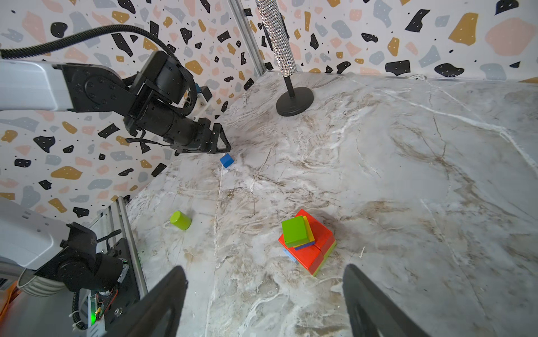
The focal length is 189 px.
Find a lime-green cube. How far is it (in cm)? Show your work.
Location: (294, 231)
Edges: (283, 235), (306, 229)
Size in the image = sqrt((306 - 283)^2 + (235 - 229)^2) = 24 px
True size: about 3.0 cm
Distance = focal length * true size / size in the image = 189 * 3.0 / 24 = 23.6 cm
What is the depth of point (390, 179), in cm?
32.3
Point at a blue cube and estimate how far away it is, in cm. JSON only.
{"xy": [226, 160], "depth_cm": 51.5}
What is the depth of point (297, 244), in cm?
24.3
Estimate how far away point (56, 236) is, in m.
0.320
